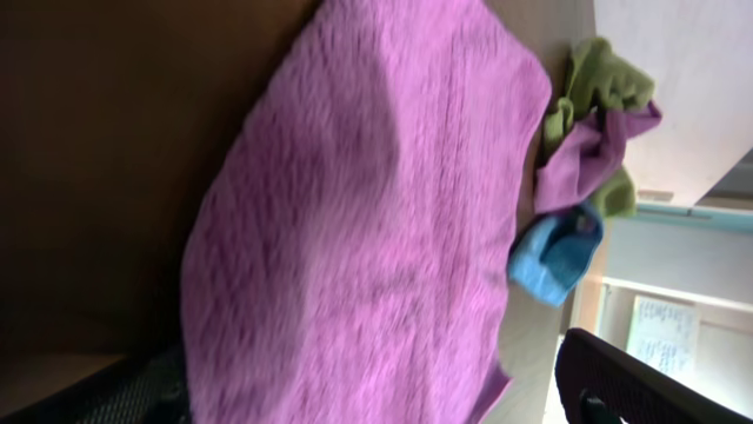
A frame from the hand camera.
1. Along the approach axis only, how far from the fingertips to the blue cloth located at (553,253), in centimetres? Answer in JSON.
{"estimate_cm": 30.1}
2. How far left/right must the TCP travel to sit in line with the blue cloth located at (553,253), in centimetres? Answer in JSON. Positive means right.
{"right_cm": 19.9}
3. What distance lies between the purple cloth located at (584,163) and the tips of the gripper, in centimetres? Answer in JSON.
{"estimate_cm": 41.9}
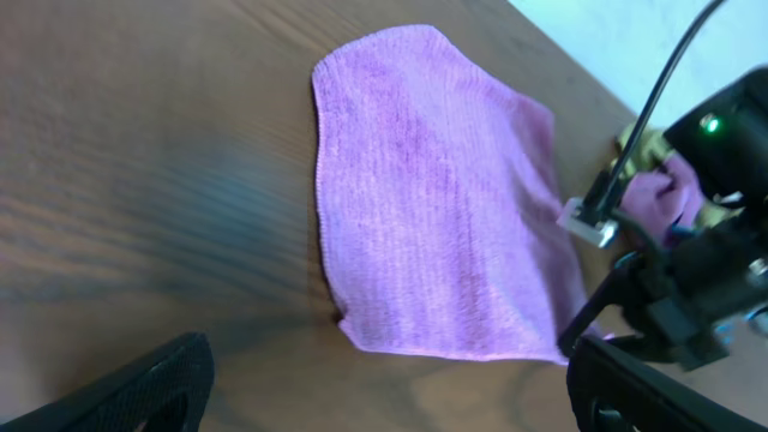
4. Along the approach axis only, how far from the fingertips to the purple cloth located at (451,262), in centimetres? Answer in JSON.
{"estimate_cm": 16.9}
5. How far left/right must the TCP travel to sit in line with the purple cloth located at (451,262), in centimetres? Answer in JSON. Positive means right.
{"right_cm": 4.7}
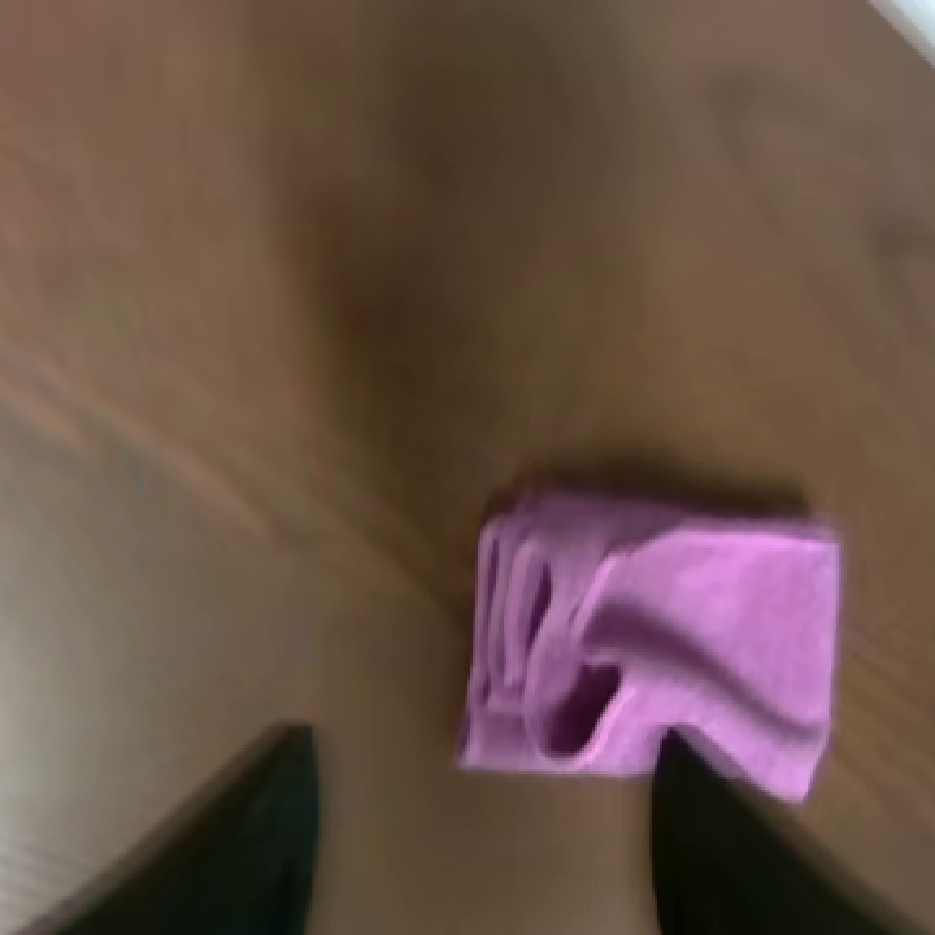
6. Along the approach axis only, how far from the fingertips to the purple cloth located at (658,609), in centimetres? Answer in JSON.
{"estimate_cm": 19.1}
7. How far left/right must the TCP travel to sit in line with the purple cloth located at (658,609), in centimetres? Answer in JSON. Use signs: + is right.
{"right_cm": 6.9}
